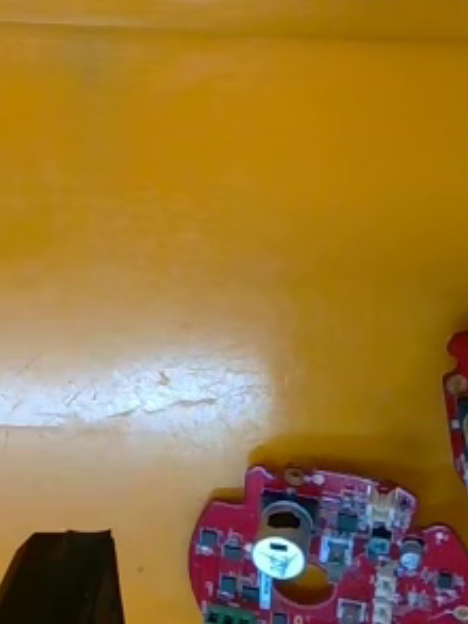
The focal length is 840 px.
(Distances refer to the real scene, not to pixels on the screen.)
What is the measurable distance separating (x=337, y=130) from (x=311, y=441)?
0.320 feet

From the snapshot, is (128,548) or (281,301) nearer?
(281,301)

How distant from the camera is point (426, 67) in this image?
193 mm

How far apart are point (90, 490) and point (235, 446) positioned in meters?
0.049

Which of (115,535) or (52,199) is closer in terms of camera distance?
(52,199)

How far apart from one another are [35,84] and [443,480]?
16.4 cm

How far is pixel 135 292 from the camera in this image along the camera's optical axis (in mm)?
234

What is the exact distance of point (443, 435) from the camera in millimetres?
250

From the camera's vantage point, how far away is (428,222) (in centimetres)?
21.5

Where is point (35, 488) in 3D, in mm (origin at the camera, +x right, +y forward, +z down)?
(-60, 275, 52)

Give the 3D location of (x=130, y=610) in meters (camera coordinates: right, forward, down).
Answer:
(-0.033, 0.298, 0.095)

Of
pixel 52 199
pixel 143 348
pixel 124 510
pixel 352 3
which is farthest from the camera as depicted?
pixel 124 510

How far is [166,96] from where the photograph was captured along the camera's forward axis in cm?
20.3

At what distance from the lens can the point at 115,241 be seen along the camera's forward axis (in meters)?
0.226

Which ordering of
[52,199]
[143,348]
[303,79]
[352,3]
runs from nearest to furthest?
1. [352,3]
2. [303,79]
3. [52,199]
4. [143,348]

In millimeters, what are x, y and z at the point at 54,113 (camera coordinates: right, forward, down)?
(-45, 208, -49)

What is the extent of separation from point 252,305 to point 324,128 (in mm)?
55

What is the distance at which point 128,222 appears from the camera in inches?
8.75

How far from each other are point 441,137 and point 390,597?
145 millimetres

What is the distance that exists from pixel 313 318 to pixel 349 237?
1.05 inches

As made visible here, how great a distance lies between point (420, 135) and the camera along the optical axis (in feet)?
0.663

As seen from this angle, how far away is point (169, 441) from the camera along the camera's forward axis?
0.855 feet
